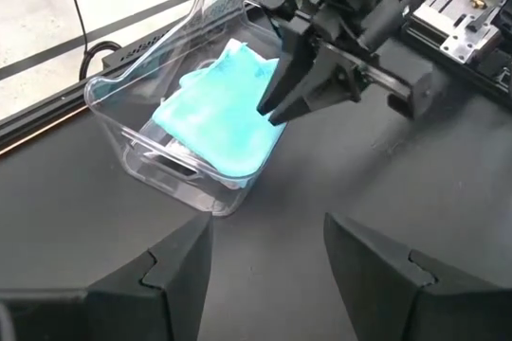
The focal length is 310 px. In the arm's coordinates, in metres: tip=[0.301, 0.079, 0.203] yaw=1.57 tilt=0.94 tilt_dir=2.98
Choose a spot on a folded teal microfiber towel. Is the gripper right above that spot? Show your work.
Folded teal microfiber towel: at (217, 108)
Spot straight below the gripper: (206, 316)
Offset right in the image ≈ -0.006 m (measured parallel to the ground, though from here the point appears right of the landing spot)
Offset up in the image ≈ 0.215 m
Image right, in the arm's axes = (cos(yaw), sin(yaw)) = (cos(1.57), sin(1.57)) = (0.001, 1.000)
Image up, in the arm's axes = (-sin(yaw), cos(yaw)) = (-1.000, 0.001)
Move = offset right * image right + offset up * image up = -0.006 * (0.001, 1.000) + 0.215 * (-1.000, 0.001) = (-0.215, -0.006) m
Goal = tip + move = (0.301, 0.079) + (-0.215, -0.006) = (0.086, 0.073) m
Distance to move = sqrt((-0.215)^2 + (-0.006)^2) = 0.215 m
Lined up (within 0.02 m)? 0.215 >= 0.02, so no
